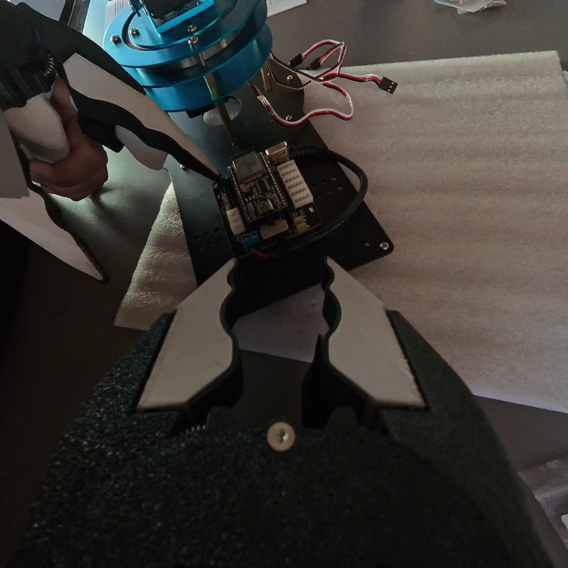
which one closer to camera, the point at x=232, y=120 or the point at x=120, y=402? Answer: The point at x=120, y=402
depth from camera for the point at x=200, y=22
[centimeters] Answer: 15.5 centimeters
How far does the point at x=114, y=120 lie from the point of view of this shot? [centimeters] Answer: 15.6 centimeters
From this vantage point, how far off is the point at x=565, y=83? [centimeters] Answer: 18.6 centimeters
